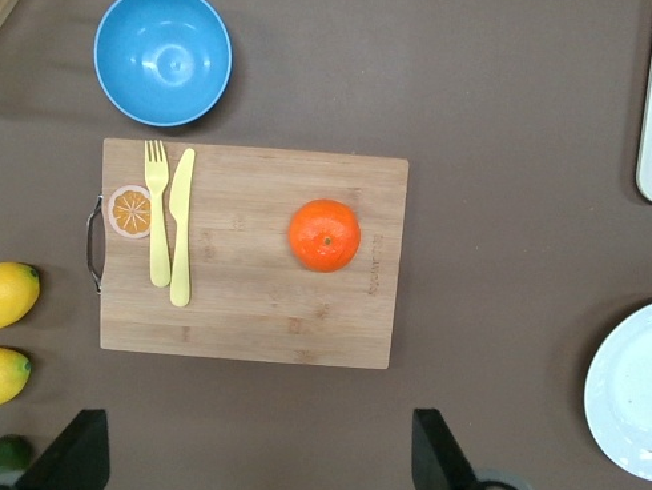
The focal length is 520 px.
### Next, the distance between point (353, 416) and point (35, 101).
1. 102cm
2. 51cm
3. 203cm
2

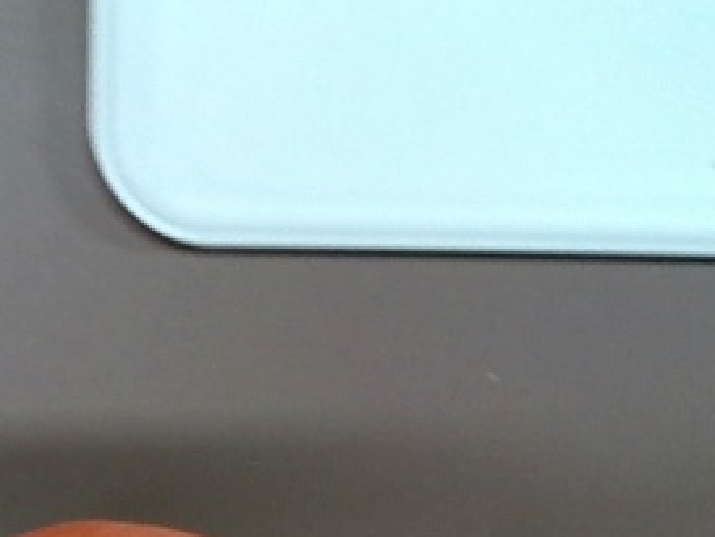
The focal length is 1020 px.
### Next, the distance between point (349, 197) and point (425, 344).
1. 5cm
2. 12cm
1

